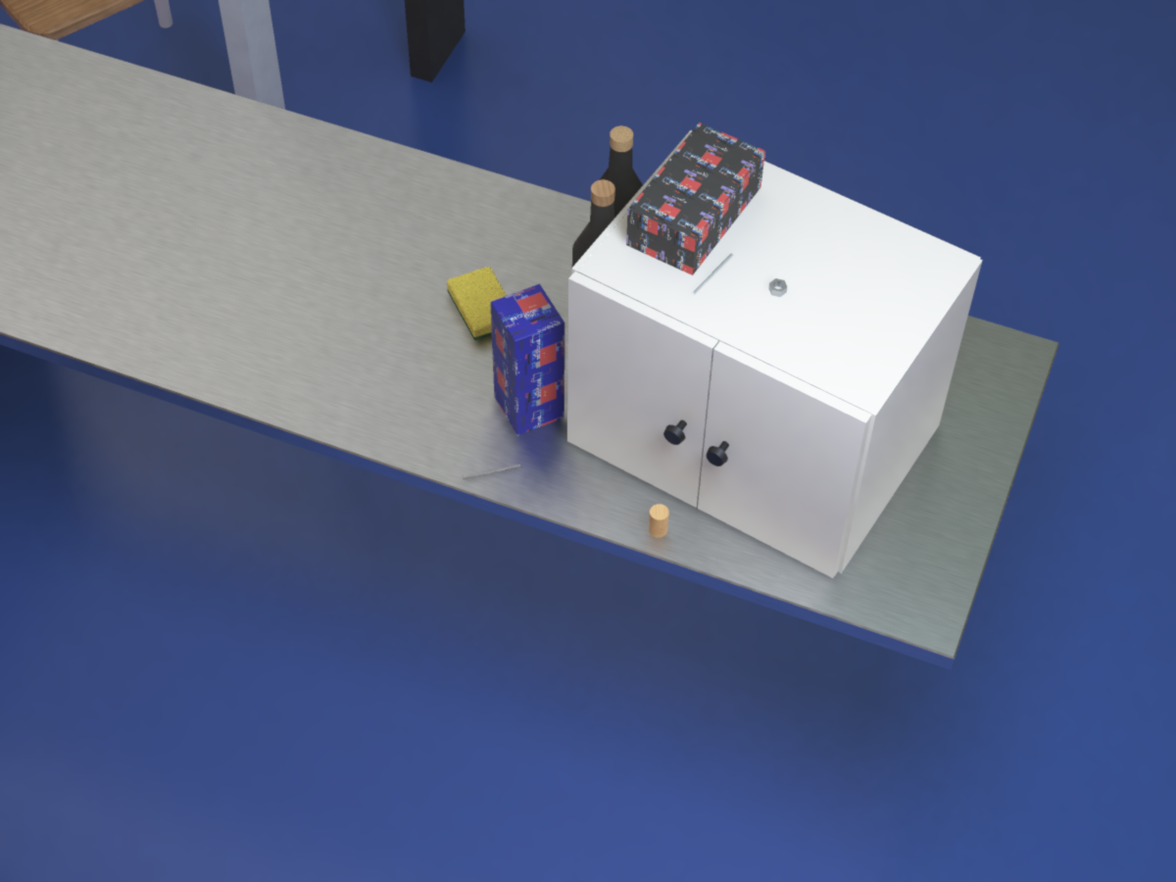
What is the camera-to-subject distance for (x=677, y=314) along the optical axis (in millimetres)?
2267

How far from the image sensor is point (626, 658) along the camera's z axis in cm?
318.1

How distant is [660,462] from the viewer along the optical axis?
97.22 inches

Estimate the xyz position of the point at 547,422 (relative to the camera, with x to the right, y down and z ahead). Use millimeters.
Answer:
(-54, -24, 2576)

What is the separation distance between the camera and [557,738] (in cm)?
309.0

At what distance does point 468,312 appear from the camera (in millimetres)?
2663

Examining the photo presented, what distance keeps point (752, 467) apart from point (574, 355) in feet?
0.860

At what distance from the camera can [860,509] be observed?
7.748ft

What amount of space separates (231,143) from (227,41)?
0.678 metres

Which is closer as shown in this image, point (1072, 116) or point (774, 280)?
point (774, 280)

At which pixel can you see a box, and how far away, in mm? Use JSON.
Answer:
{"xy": [528, 359], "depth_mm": 2450}

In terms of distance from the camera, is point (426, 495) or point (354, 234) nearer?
point (354, 234)

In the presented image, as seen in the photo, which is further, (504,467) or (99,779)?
(99,779)

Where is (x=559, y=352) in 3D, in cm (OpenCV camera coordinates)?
(-3.7, -11.3, 247.0)

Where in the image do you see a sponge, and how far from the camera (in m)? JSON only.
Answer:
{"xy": [475, 299], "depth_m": 2.677}

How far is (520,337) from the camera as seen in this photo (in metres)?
2.412

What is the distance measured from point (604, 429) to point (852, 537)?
0.348 metres

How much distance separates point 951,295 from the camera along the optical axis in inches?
90.14

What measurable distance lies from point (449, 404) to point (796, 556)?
0.513 metres
